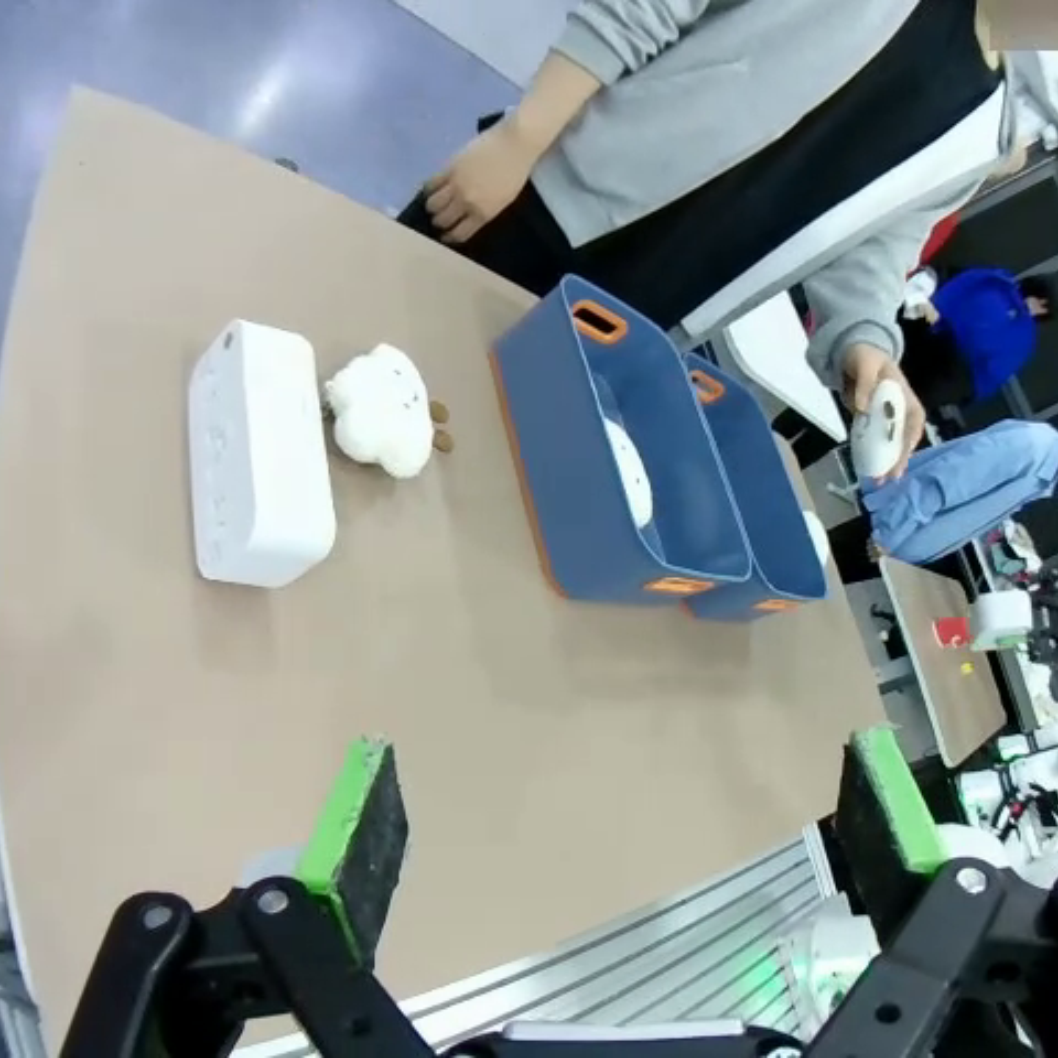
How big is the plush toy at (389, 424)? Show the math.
Actual span ≈ 8.7 cm
Edges: (346, 364), (422, 470)
Span in pixels = sqrt((422 - 346)^2 + (470 - 364)^2) = 130 px
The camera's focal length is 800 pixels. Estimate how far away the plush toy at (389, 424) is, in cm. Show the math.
Depth = focal length * actual span / span in pixels = 800 * 8.7 / 130 = 53.5 cm
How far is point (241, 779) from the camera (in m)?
0.357
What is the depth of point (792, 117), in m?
0.708
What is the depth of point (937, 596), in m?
2.517
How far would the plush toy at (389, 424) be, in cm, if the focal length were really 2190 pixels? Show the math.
Depth = focal length * actual span / span in pixels = 2190 * 8.7 / 130 = 146.6 cm
